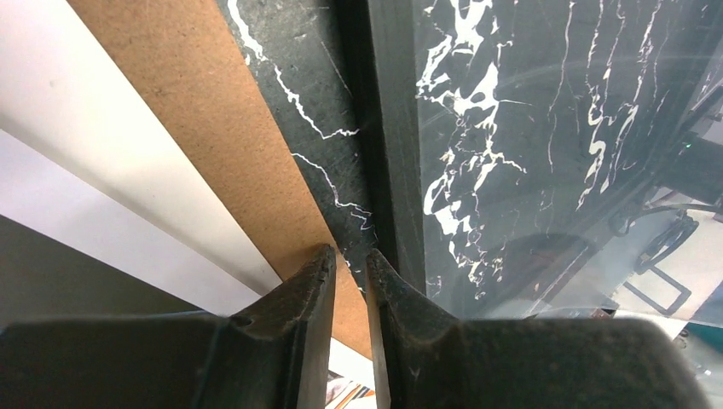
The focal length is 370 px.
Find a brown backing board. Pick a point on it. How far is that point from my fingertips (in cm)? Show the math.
Where the fingertips would meet: pixel (348, 252), depth: about 14.9 cm
Brown backing board: pixel (164, 37), depth: about 8.1 cm
Forward = object depth - fingertip depth = 8.1 - 14.9 = -6.8 cm
Right of the fingertips: about -4.0 cm
Down from the fingertips: about -5.6 cm
Straight-line distance = sqrt(forward^2 + right^2 + down^2) = sqrt((-6.8)^2 + (-4.0)^2 + (-5.6)^2) = 9.7 cm
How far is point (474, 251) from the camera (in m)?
0.24
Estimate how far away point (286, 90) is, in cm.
10.7
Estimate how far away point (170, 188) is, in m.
0.10
